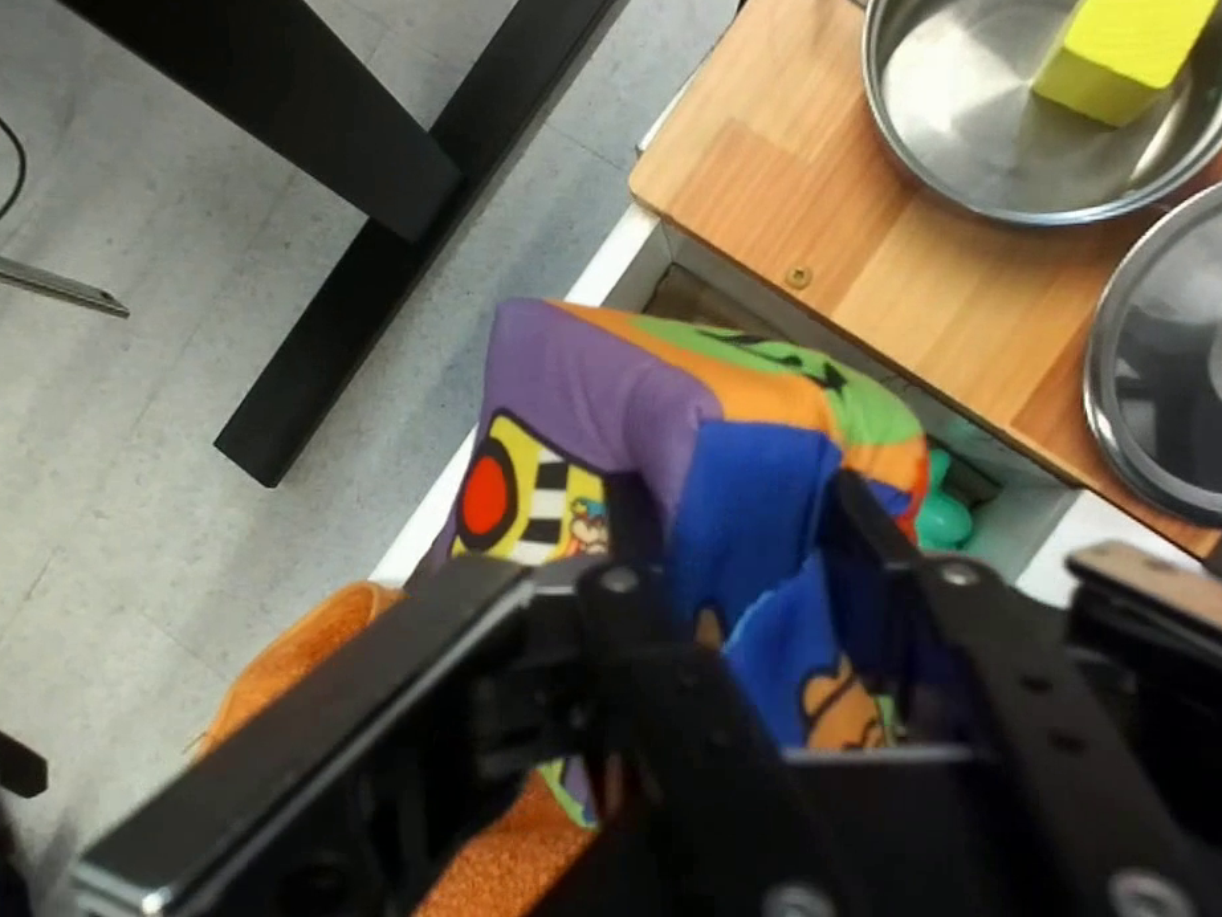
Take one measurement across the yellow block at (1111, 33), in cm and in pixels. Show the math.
True size ≈ 3.1 cm
Edges: (1074, 13), (1178, 71)
Apparent size = √((1178 − 1074)² + (71 − 13)²) = 119 px
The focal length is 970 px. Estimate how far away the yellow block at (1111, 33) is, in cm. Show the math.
Depth = focal length × true size / apparent size = 970 × 3.1 / 119 = 25.3 cm
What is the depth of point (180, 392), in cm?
93.0
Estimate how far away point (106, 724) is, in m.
0.929
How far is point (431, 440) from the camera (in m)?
0.896
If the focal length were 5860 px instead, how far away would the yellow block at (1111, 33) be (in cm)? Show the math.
Depth = focal length × true size / apparent size = 5860 × 3.1 / 119 = 152.7 cm
